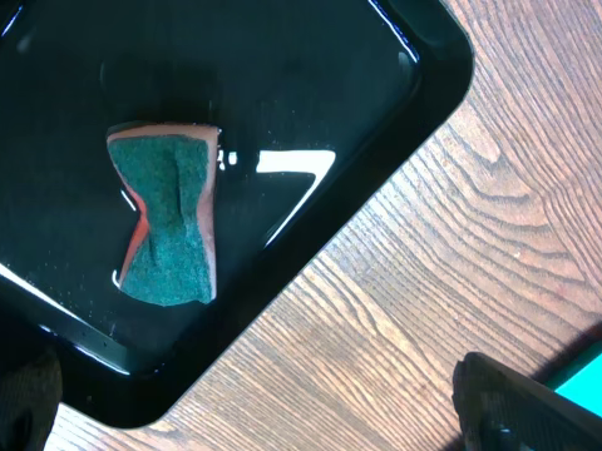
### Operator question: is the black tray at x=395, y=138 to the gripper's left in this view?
No

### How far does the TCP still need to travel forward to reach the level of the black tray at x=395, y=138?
About 144 mm

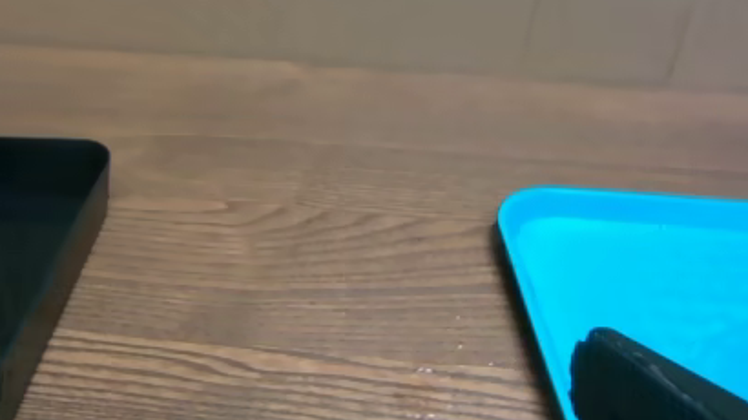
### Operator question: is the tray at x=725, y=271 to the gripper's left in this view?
No

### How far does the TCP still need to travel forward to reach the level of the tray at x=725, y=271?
About 215 mm

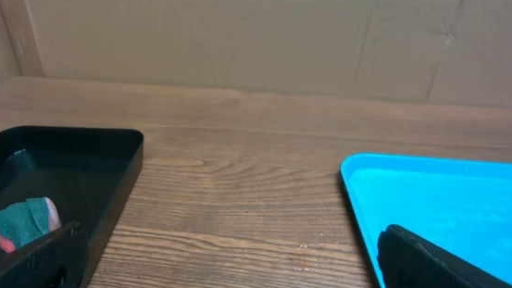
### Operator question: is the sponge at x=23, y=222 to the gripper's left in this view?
Yes

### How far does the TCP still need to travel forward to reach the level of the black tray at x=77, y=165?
About 255 mm

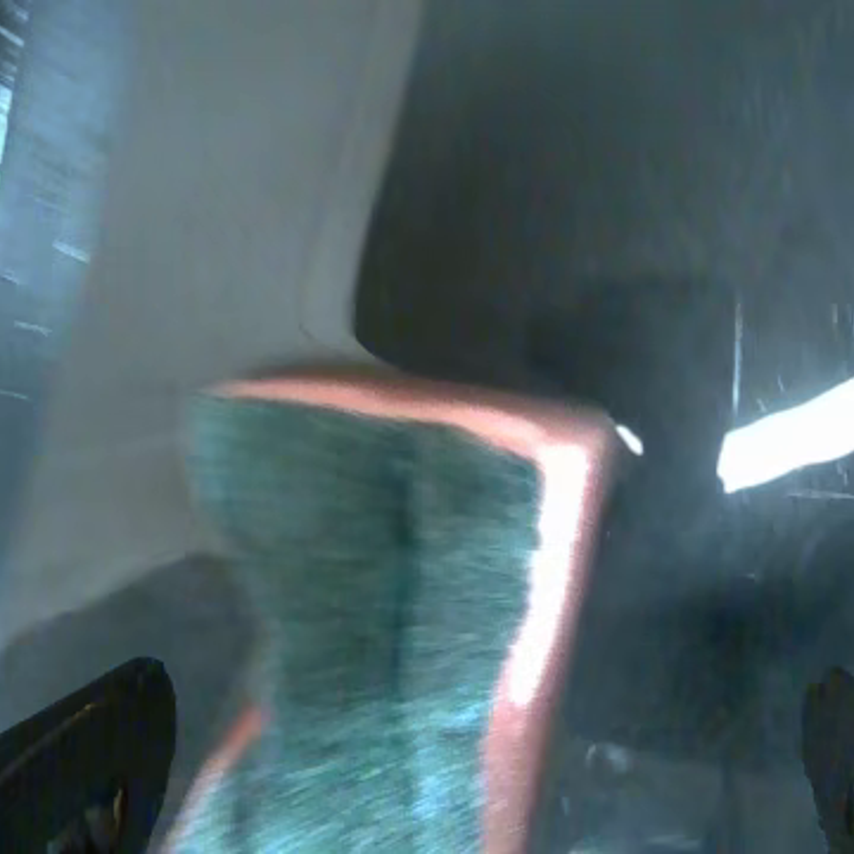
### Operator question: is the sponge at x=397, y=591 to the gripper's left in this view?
Yes

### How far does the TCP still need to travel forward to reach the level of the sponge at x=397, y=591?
About 7 mm

